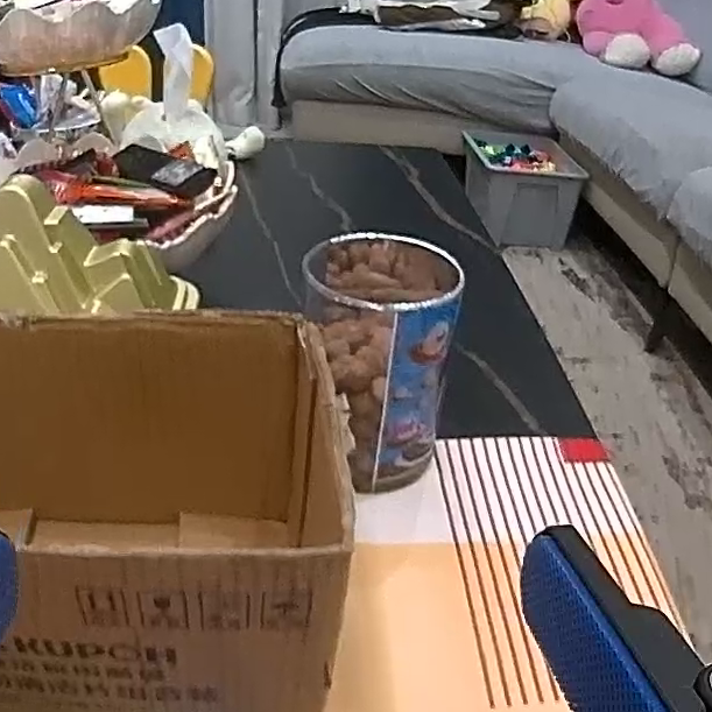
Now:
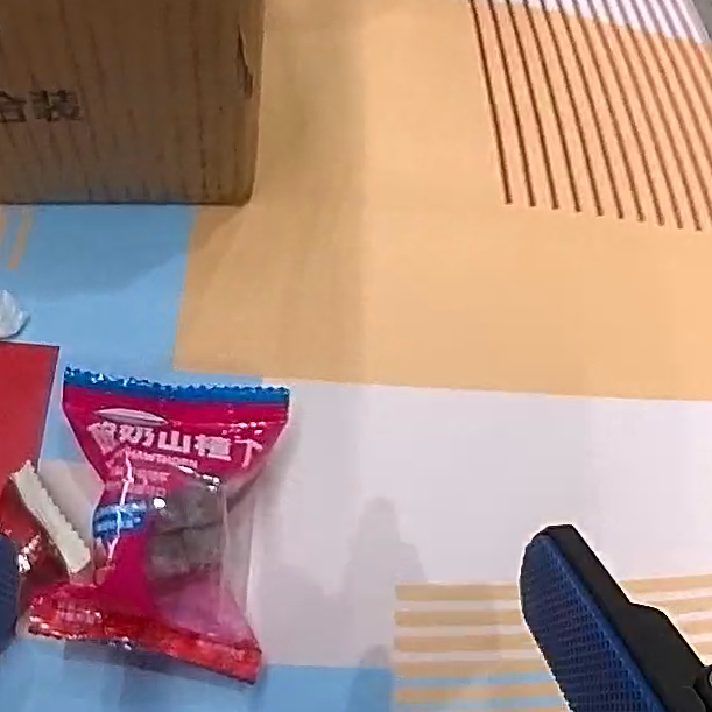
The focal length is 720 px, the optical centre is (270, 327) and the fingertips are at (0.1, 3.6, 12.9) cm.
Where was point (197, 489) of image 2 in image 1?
out of view
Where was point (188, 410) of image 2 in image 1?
out of view
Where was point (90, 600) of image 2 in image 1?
out of view
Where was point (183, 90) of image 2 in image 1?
[287, 690]
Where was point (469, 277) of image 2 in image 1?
out of view
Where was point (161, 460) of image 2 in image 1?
out of view
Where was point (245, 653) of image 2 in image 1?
out of view
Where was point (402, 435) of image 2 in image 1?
out of view
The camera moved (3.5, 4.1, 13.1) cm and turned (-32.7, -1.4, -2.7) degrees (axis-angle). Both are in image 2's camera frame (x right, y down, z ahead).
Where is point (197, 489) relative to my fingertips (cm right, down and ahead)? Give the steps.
Match in image 1: out of view, so can't triangulate
Estimated depth ≈ 16.5 cm
Right of the camera = (x − centre x) × depth ÷ focal length = (197 − 270) × 16.5 ÷ 720 = -1.7 cm
Down from the camera = (y − centre y) × depth ÷ focal length = (489 − 327) × 16.5 ÷ 720 = 3.7 cm
Offset = (right, down, depth) − fingertips = (-1.7, 3.7, 16.5) − (0.1, 3.6, 12.9) = (-1.8, 0.1, 3.6) cm
Between the fingers? no
